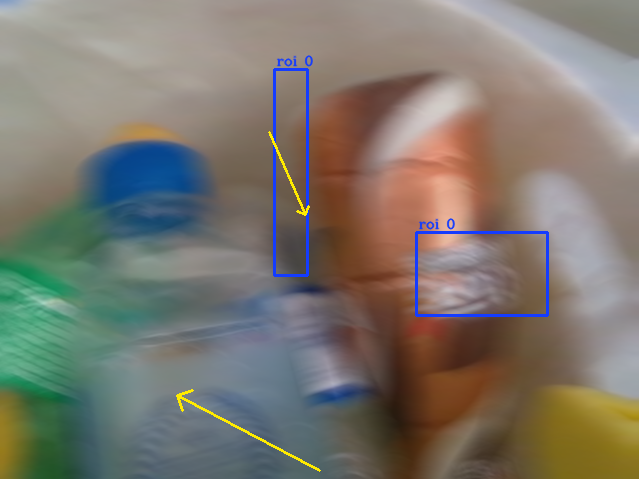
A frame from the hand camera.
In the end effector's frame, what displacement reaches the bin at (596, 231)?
right by 9.4 centimetres, up by 0.0 centimetres, forward by 7.1 centimetres
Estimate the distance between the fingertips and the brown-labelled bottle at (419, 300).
7.6 centimetres
